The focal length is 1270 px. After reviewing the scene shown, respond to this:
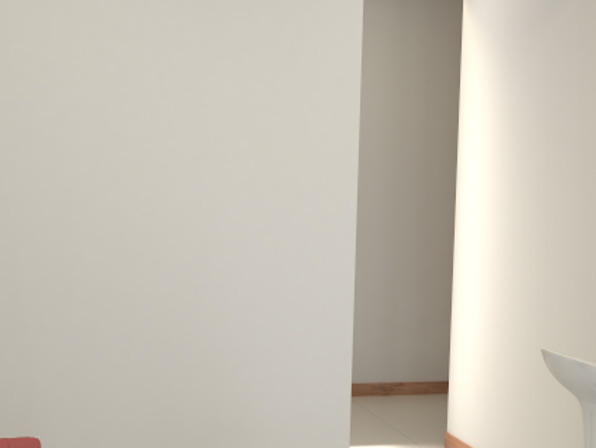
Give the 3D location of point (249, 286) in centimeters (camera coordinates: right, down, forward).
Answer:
(-21, 27, 553)

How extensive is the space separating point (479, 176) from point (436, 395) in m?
2.63

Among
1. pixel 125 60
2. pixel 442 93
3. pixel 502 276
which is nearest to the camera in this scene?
pixel 125 60

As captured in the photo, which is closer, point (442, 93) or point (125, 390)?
point (125, 390)

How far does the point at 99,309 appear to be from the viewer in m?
5.38

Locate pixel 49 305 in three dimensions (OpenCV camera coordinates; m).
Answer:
(-1.03, 0.34, 5.33)

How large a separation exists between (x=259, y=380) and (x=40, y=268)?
1056mm

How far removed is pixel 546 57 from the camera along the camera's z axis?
6.43 m

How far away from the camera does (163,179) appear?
5.41m

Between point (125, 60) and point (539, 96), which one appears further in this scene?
point (539, 96)

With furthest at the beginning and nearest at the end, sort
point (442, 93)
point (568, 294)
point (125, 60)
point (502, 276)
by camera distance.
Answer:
point (442, 93), point (502, 276), point (568, 294), point (125, 60)

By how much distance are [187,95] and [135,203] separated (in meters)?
0.51

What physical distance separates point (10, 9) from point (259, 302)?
1.59 m

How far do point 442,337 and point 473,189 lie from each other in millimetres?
2348

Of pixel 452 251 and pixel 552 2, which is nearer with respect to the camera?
pixel 552 2

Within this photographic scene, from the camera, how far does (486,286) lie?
23.4 feet

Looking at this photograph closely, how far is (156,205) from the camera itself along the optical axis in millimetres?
5412

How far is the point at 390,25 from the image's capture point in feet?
30.2

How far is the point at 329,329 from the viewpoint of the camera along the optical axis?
5634mm

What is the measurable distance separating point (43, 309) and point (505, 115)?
288 cm

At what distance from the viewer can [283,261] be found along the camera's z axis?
5.56 m

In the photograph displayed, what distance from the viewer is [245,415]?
5561 mm

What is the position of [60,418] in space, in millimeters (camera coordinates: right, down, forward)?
(-995, 818, 5368)
